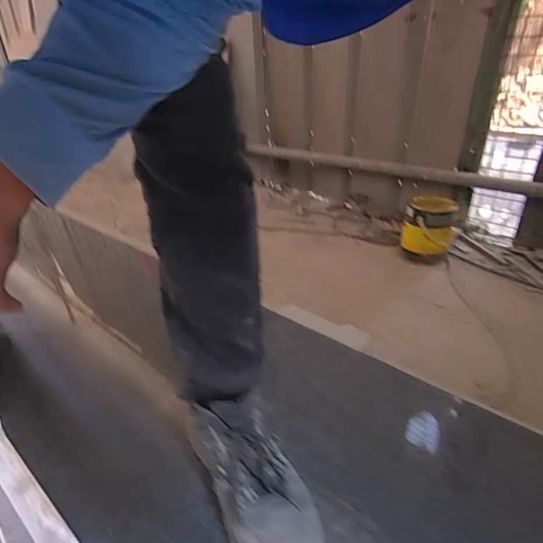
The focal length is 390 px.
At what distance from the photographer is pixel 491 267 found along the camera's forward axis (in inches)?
58.96

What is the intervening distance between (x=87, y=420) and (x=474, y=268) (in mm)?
1367

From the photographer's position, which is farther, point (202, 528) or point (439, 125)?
point (439, 125)

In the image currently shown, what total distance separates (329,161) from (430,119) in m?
0.57

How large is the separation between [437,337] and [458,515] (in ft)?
2.21

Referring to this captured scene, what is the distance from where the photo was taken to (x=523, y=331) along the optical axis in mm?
1143

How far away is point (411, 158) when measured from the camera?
5.750 feet

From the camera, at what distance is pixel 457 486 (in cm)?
52.7

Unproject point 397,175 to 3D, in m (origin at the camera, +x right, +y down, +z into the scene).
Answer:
(0.566, -0.417, 1.861)

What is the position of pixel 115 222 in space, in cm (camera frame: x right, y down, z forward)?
(-77.5, -23.0, 194.4)

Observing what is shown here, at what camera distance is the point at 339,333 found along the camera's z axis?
2.847 ft

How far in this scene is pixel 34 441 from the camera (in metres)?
0.61

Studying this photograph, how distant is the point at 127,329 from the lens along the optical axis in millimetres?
1126

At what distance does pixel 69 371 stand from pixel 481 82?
5.510 feet

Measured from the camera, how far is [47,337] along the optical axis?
0.85m

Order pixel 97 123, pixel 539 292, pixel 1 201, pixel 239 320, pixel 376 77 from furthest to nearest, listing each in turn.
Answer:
pixel 376 77
pixel 539 292
pixel 239 320
pixel 97 123
pixel 1 201

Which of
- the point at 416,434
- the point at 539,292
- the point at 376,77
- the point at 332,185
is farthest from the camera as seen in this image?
the point at 332,185

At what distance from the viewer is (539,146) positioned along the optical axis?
4.897 feet

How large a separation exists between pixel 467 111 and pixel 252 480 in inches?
64.01

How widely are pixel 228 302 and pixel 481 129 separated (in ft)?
5.04

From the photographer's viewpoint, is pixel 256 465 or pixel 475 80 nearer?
pixel 256 465

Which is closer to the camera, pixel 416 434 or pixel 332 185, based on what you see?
pixel 416 434

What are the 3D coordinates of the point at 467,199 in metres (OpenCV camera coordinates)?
(0.805, -0.282, 1.704)
